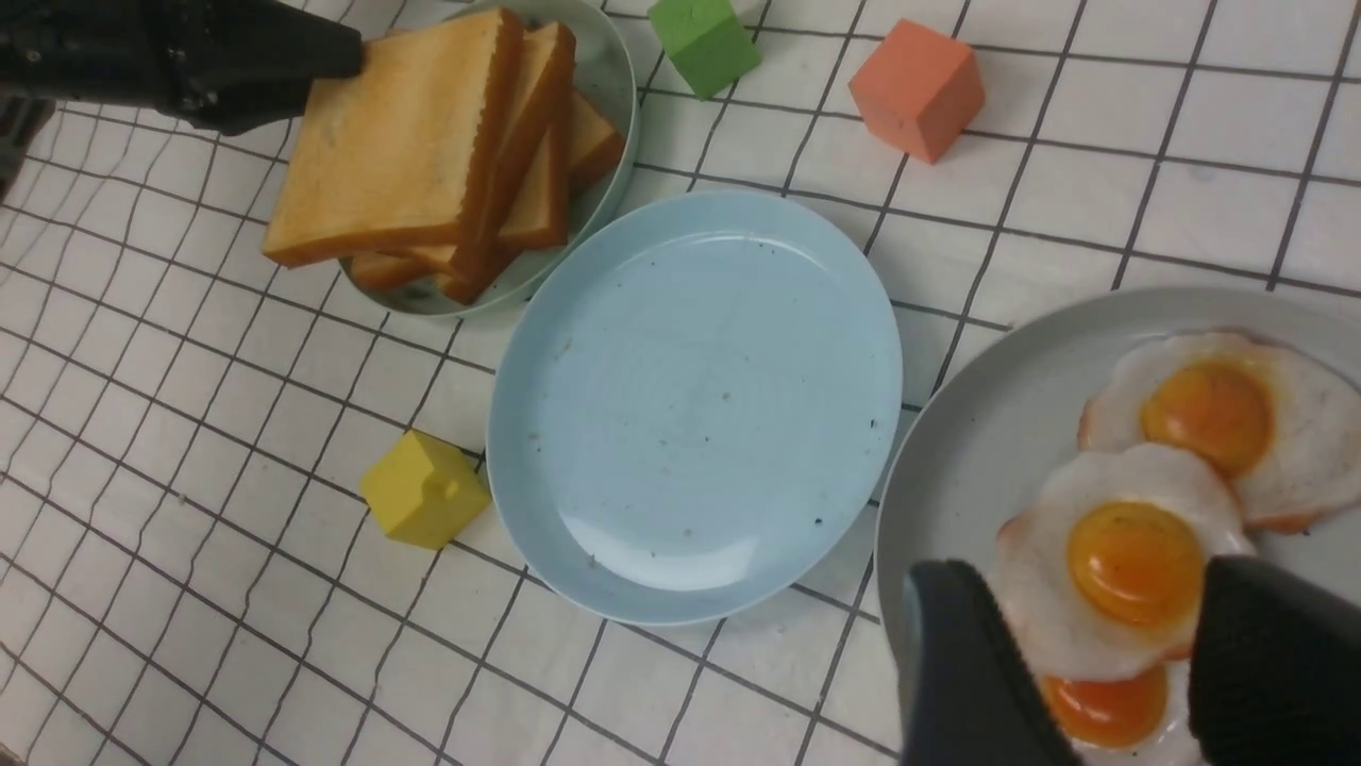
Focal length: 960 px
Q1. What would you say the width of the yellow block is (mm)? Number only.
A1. 51

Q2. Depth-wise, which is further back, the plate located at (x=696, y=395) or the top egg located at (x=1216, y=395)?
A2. plate

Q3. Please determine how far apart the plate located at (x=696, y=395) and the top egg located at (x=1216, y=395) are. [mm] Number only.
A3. 203

